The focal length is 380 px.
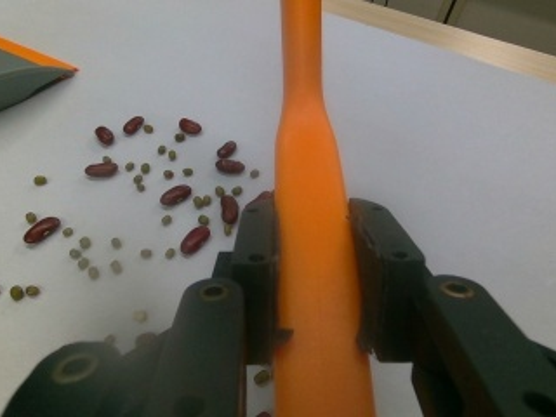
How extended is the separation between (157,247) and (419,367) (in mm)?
132

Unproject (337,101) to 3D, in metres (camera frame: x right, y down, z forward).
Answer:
(0.041, -0.073, 0.258)

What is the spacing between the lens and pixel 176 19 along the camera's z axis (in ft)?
1.011

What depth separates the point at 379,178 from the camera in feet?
0.706

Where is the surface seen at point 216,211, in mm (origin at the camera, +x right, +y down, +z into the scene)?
(-31, 1, 190)

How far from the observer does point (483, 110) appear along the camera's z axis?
267mm

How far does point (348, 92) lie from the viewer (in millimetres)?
264

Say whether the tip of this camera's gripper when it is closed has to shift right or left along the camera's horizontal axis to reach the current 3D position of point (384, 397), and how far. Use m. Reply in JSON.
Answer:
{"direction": "right", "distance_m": 0.032}

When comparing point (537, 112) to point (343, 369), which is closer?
point (343, 369)

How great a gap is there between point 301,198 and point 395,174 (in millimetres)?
144

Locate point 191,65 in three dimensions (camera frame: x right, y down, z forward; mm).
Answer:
(-62, -103, 270)

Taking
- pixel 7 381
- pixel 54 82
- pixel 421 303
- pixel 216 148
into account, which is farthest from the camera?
pixel 54 82

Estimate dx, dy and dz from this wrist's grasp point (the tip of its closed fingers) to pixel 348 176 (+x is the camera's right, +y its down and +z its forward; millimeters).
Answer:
(31, -24, 102)

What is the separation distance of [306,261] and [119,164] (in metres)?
0.155

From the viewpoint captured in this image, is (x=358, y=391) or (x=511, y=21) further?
(x=511, y=21)

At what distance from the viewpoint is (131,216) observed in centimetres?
18.4

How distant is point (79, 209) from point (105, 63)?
0.130 meters

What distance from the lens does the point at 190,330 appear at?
0.060 m

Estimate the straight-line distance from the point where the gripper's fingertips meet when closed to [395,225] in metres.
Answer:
0.031

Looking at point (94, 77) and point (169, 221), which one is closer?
point (169, 221)

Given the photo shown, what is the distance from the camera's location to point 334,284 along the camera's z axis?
3.33 inches

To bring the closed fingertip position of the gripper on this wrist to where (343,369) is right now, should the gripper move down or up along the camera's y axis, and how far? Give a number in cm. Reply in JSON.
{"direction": "down", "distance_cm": 2.5}

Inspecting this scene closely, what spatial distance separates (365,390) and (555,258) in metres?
0.172

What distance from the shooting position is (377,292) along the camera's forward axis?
0.249 feet

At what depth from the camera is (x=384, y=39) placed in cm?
31.8

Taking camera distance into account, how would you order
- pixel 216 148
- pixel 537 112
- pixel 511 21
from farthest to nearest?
pixel 511 21, pixel 537 112, pixel 216 148

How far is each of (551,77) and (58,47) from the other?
16.38 inches
